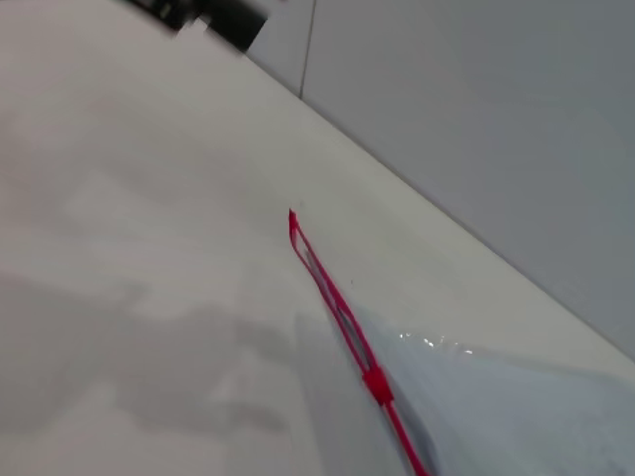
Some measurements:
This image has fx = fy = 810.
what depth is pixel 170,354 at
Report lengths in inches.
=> Looks like 16.4 inches.
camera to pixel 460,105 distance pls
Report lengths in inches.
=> Estimated at 21.2 inches.
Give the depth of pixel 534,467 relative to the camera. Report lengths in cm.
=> 39.5 centimetres, roughly.
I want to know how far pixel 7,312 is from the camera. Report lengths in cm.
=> It's 42.4 centimetres away.
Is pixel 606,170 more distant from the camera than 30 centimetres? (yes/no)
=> yes
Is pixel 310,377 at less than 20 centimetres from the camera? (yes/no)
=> no
